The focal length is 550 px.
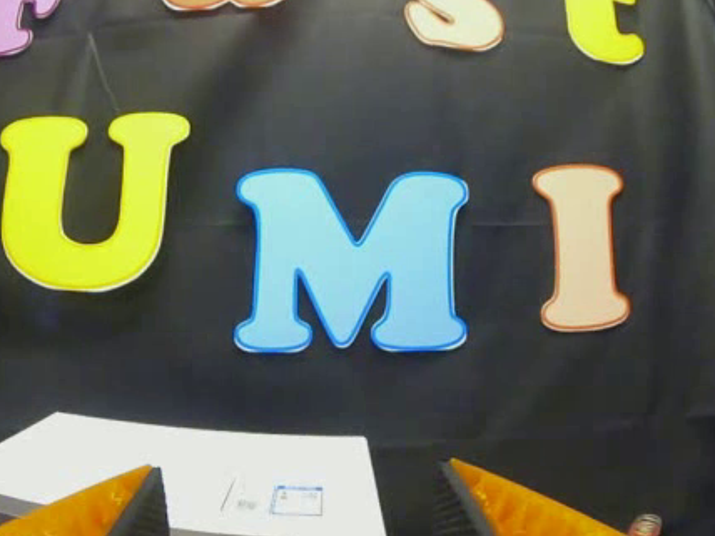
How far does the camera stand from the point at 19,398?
0.697m

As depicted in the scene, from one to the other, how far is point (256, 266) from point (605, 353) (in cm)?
60.1

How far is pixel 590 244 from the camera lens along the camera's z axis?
0.843 m

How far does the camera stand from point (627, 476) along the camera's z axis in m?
0.813

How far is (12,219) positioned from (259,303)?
42.3cm

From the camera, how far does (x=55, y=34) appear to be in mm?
727

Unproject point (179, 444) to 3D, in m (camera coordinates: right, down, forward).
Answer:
(-0.198, 0.232, 0.553)

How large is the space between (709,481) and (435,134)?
34.32 inches

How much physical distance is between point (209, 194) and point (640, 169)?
0.753 meters

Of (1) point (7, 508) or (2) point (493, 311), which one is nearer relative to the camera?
(1) point (7, 508)

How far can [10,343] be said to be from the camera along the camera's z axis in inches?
27.48

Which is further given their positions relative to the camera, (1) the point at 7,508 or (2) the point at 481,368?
(2) the point at 481,368

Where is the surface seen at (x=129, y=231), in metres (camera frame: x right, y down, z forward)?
(-0.341, -0.061, 0.745)

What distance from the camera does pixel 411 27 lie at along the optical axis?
2.746 ft

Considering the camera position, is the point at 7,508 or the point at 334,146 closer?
the point at 7,508

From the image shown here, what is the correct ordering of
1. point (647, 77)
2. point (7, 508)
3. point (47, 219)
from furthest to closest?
point (647, 77) → point (47, 219) → point (7, 508)

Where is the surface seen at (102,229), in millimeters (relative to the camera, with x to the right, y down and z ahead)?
(-386, -65, 743)

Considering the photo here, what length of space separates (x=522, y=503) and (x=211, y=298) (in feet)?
2.291

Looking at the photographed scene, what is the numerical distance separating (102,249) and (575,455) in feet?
2.830

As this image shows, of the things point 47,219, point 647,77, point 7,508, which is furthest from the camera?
point 647,77

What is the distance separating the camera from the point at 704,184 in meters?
0.827

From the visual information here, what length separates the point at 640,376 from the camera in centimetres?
83.5

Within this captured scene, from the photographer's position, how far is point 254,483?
0.478 m
